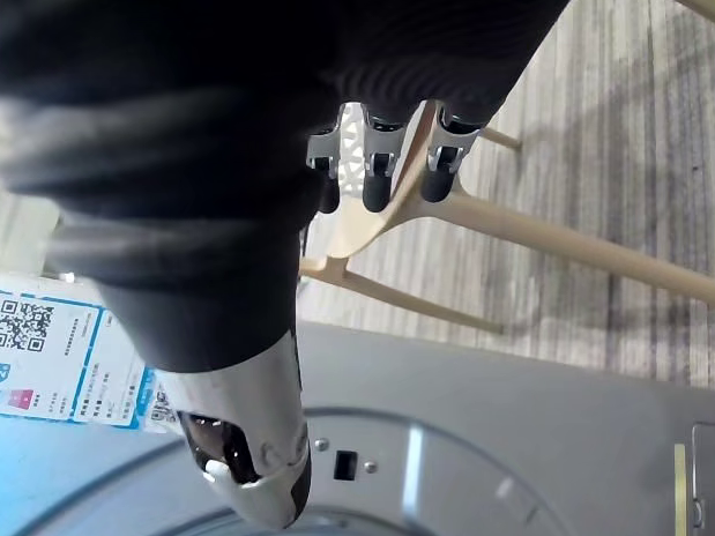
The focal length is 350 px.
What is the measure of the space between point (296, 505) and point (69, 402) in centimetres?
18.2

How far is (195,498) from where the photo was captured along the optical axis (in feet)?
0.638

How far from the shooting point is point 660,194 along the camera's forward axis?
0.508 metres

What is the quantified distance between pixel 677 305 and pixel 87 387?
24.60 inches

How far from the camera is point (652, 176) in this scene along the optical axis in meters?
0.525

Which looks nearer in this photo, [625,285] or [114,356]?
[114,356]

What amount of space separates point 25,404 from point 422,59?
24.8cm

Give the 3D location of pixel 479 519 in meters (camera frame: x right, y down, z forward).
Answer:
(0.084, 0.172, 0.234)

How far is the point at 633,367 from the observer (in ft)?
1.604

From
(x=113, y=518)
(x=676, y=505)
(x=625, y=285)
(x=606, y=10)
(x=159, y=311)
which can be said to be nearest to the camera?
(x=159, y=311)

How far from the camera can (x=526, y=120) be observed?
0.850 m

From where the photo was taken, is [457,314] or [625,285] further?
[457,314]

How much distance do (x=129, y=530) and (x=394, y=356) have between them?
18.2cm

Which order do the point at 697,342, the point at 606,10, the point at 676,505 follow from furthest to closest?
the point at 606,10 > the point at 697,342 > the point at 676,505

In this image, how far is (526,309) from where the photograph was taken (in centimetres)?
71.4

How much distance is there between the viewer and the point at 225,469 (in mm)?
63

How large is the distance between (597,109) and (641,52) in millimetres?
97

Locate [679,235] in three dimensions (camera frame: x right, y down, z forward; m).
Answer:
(0.426, -0.043, 0.470)

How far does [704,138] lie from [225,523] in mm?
670

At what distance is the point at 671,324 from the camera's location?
45.7 cm

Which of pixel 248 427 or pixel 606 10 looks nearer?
pixel 248 427

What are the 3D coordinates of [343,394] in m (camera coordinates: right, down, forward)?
(-0.009, 0.083, 0.227)

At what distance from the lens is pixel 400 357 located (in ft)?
0.801
